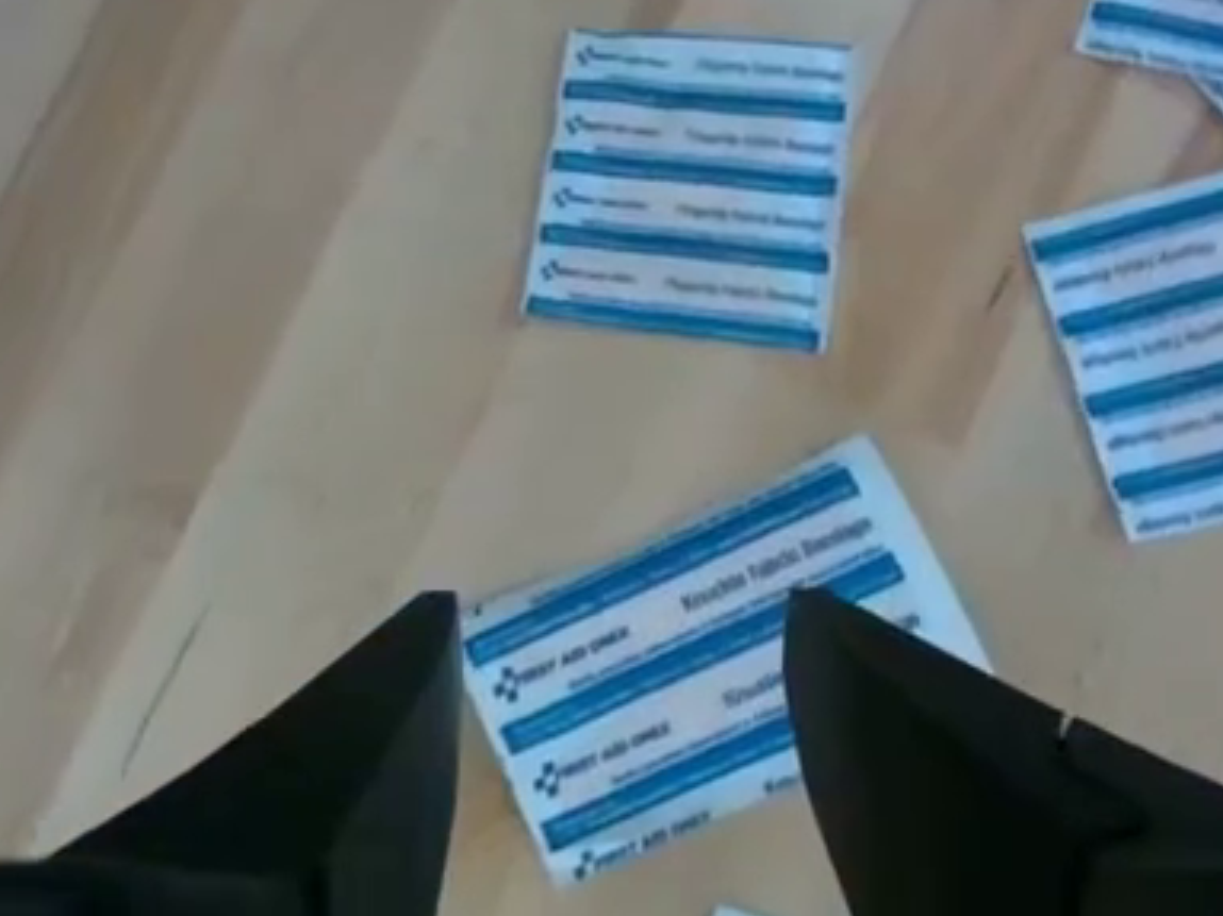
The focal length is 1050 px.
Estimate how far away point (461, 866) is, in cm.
19.7
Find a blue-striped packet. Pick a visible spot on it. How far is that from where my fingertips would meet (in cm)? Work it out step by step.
Where the fingertips would meet: pixel (643, 645), depth ≈ 10.9 cm
Blue-striped packet: pixel (627, 694), depth ≈ 19.8 cm
Ahead = object depth - fingertip depth = 19.8 - 10.9 = 8.9 cm
Right of the fingertips ≈ 0.6 cm
Down from the fingertips ≈ 2.4 cm
Distance = √(ahead² + right² + down²) = √(8.9² + 0.6² + 2.4²) = 9.2 cm
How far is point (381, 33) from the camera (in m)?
0.228
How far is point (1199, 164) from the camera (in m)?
0.199
